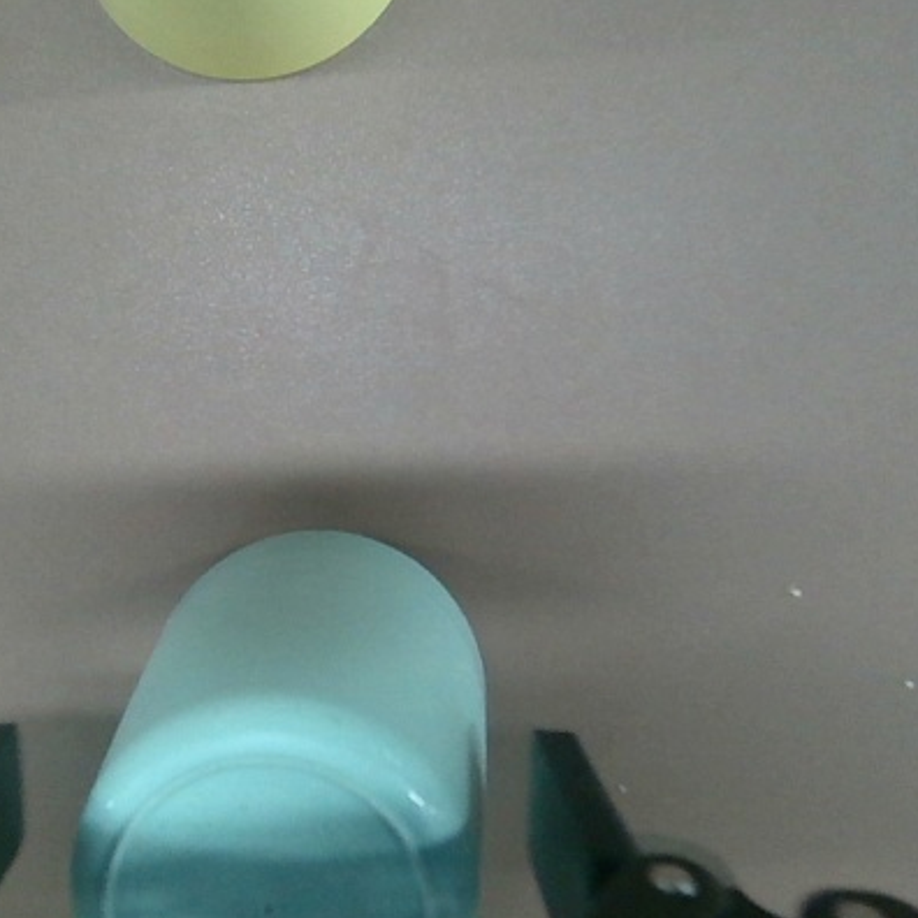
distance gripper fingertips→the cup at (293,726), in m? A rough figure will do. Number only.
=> 0.05
